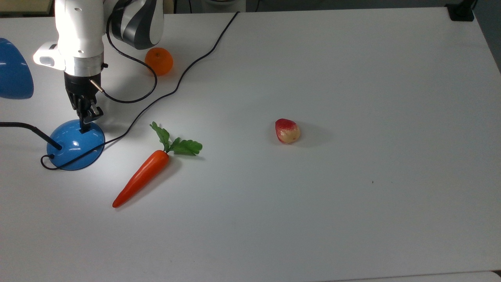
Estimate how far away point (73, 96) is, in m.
0.810
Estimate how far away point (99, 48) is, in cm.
72.1
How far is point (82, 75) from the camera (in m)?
0.729
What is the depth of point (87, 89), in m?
0.765
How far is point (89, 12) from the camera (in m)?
0.651
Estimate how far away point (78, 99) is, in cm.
79.5
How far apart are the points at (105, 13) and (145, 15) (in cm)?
8.4
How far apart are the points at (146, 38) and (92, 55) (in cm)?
11.4
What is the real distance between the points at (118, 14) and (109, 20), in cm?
2.3
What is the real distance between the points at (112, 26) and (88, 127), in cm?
27.5
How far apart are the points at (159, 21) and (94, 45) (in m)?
0.142
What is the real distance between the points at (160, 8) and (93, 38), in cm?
15.4
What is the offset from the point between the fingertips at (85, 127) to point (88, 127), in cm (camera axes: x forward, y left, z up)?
-1.1, -1.2, 0.2
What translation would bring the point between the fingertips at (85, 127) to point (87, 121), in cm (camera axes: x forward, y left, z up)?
-5.4, -2.9, 1.3
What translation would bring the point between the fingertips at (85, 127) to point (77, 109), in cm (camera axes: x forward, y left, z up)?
-5.0, -0.4, 4.2
